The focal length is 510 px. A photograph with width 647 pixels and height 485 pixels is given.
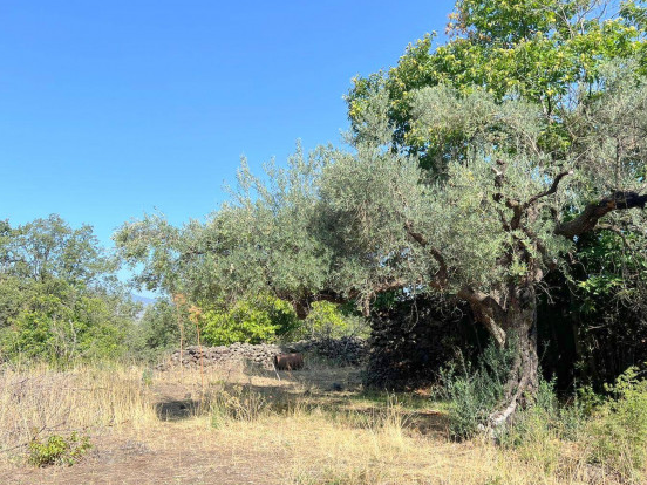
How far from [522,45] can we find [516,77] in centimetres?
60

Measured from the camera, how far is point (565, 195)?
7.27m

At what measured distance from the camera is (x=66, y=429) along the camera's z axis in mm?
7525

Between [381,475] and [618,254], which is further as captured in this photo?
[618,254]

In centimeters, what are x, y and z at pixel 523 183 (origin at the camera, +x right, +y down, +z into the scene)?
(261, -77, 669)

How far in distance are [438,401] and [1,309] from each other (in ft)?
65.8

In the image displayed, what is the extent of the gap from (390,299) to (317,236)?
474cm

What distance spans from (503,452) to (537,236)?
2649mm

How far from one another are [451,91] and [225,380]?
9.77 metres

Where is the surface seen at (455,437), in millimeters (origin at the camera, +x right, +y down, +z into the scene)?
(1835, 2716, 7054)

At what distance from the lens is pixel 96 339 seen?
586 inches

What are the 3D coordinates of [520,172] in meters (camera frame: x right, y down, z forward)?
(2.73, -0.96, 7.07)

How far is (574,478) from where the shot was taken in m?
4.86

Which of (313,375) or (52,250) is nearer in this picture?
(313,375)

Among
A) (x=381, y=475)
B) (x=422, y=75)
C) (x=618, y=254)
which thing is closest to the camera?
(x=381, y=475)

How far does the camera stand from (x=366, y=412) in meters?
9.19

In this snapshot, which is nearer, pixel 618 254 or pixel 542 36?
pixel 618 254

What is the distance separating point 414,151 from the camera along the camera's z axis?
10.5m

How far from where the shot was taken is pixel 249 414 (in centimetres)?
866

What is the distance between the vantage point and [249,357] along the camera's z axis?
61.0ft

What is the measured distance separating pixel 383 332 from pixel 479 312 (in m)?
5.26

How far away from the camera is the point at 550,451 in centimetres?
530

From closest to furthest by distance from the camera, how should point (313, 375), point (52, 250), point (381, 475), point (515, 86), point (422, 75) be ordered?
point (381, 475), point (515, 86), point (422, 75), point (313, 375), point (52, 250)
